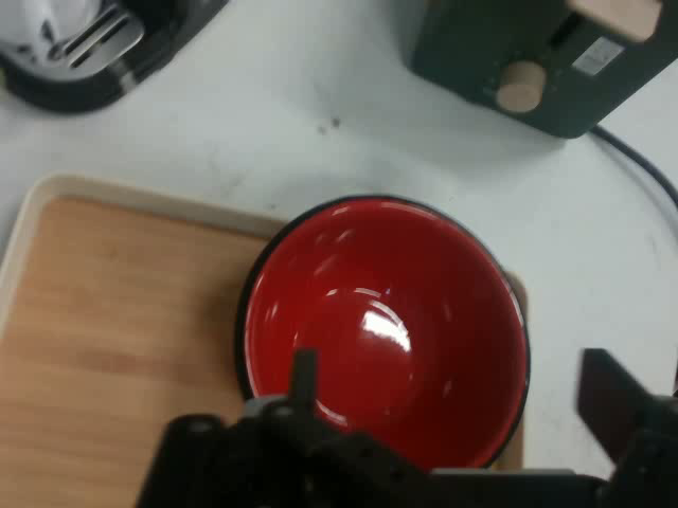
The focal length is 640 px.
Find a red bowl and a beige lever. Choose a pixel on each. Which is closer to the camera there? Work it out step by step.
Red bowl: pixel (377, 283), depth ≈ 38.8 cm
Beige lever: pixel (631, 18), depth ≈ 31.8 cm
Compare the depths: 31.8 < 38.8
Answer: beige lever
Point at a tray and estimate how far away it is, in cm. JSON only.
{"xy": [123, 277], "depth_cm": 36.6}
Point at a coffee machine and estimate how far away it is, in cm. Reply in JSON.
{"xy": [74, 55], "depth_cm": 37.4}
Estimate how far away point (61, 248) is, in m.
0.362
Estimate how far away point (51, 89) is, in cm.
37.2
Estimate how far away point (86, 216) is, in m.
0.370
